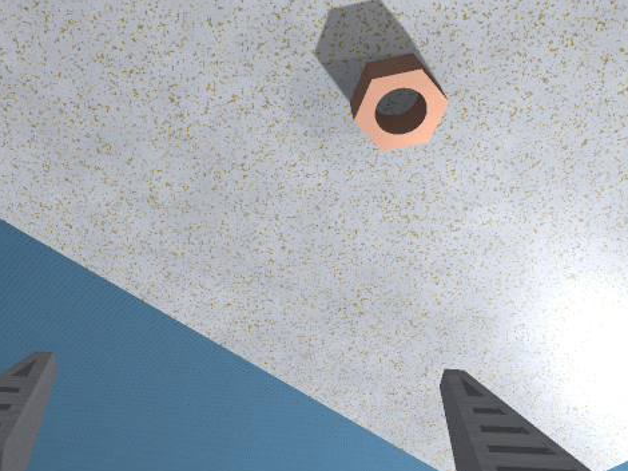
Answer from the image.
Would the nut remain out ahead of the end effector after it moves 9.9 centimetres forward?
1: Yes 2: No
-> 1
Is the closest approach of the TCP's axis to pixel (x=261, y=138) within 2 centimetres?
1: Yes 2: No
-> 2
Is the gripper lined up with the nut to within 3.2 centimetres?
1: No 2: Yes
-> 1
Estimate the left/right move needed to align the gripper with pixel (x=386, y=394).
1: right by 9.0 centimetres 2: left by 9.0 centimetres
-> 1
